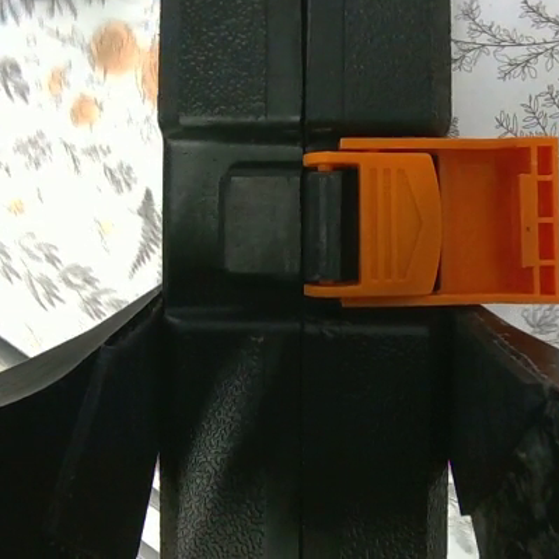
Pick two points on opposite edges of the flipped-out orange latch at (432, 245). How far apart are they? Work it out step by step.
True span ≈ 3.5 cm
Opposite edges: (431, 140), (433, 305)
Span in pixels = √((433 − 431)² + (305 − 140)²) = 165 px
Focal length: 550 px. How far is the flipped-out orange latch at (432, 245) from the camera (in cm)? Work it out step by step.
Depth = focal length × true span / span in pixels = 550 × 3.5 / 165 = 11.7 cm
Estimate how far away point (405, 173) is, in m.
0.112
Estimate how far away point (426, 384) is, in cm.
11.5
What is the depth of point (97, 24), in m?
0.301
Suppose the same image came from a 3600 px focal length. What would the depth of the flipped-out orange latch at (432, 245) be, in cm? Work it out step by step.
Depth = focal length × true span / span in pixels = 3600 × 3.5 / 165 = 76.4 cm
